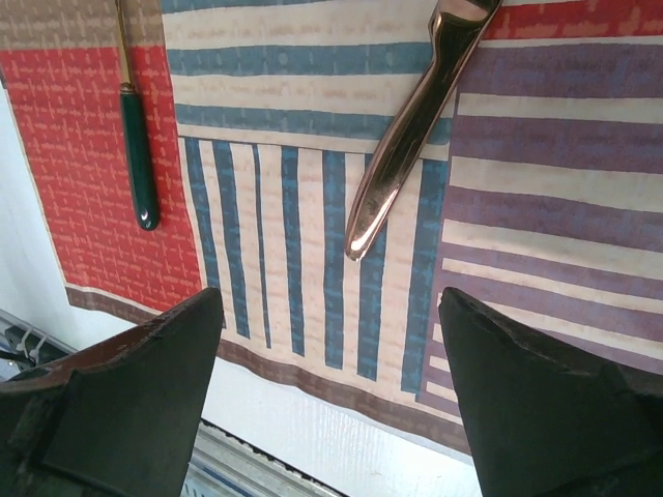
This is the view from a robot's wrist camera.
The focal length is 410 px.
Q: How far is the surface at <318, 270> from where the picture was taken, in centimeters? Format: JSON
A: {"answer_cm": 21.7}
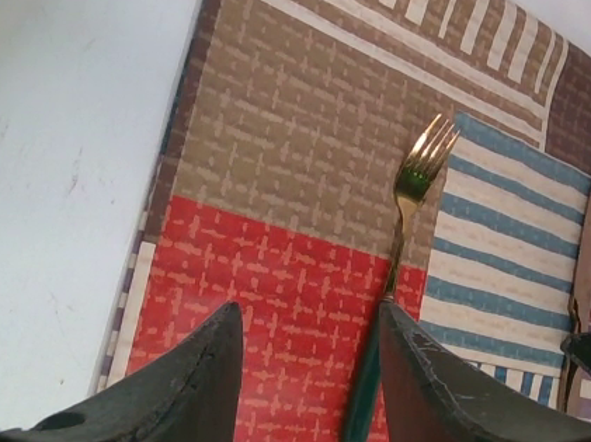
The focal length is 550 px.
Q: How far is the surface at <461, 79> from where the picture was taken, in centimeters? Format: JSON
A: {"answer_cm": 34.2}
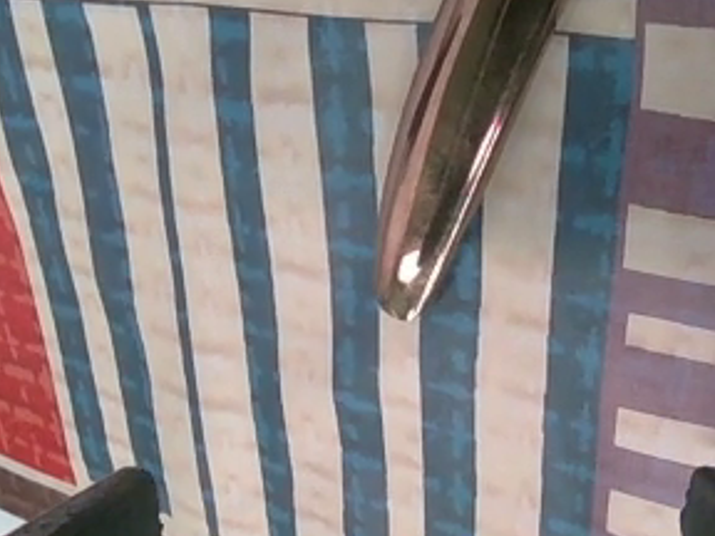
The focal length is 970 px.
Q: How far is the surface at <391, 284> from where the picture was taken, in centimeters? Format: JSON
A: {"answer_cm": 17.8}
